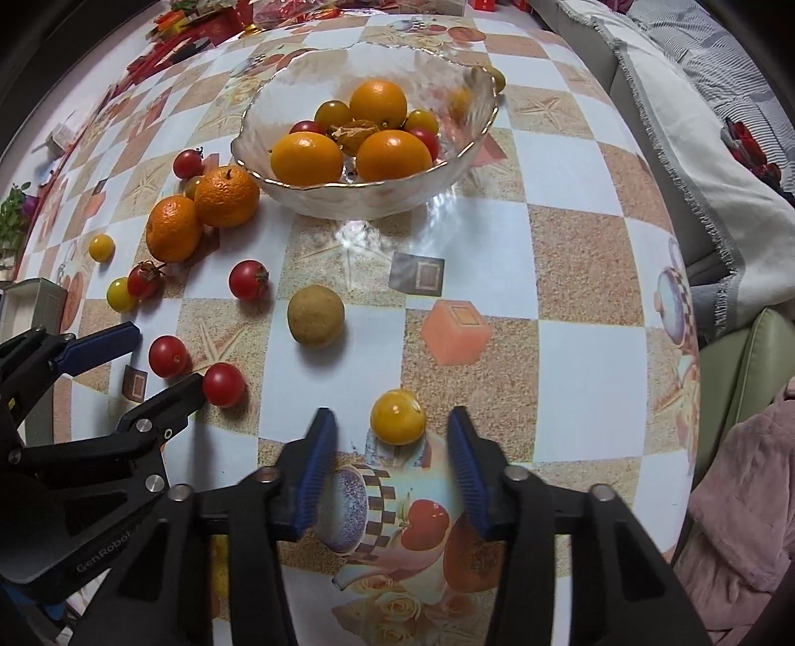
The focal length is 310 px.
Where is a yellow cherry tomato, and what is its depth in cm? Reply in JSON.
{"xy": [397, 417], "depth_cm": 11.0}
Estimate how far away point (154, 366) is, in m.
0.120
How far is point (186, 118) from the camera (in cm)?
18.1
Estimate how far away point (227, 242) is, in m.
0.148
